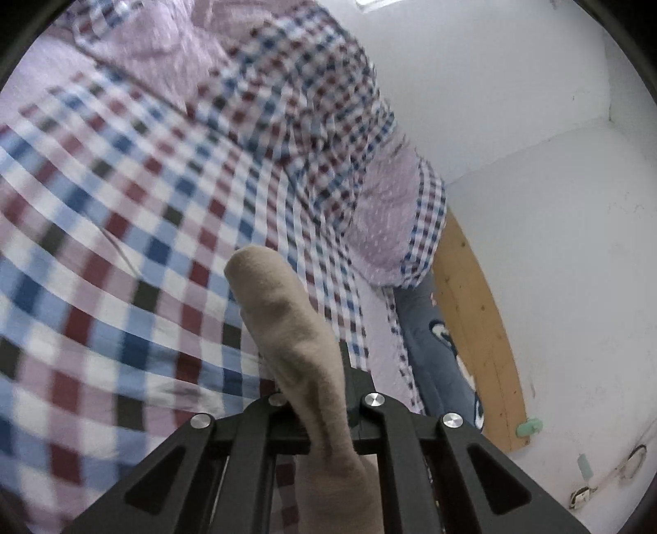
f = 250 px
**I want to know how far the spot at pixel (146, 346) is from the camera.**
15.7 cm

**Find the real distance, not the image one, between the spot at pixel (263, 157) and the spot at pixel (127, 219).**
33.7 cm

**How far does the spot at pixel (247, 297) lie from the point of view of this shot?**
8.4 cm

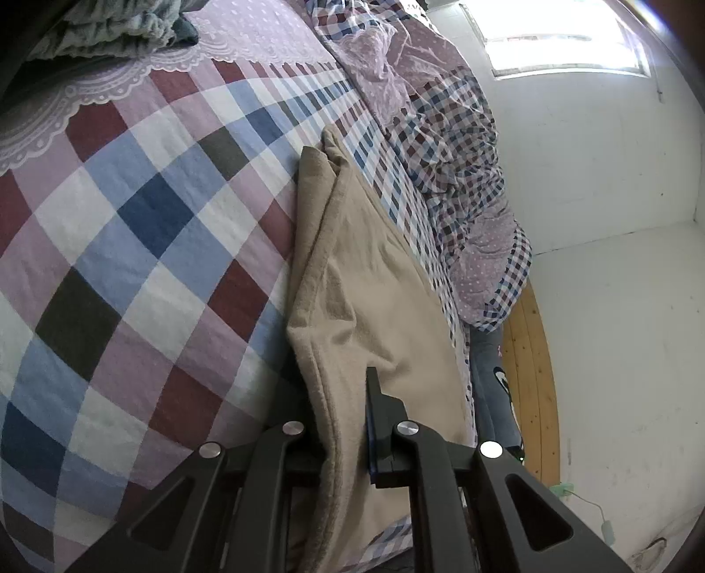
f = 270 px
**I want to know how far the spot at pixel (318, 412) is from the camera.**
7.8 cm

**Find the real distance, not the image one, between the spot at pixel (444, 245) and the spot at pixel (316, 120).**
64.7 cm

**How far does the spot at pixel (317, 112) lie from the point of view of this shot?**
23.0 cm

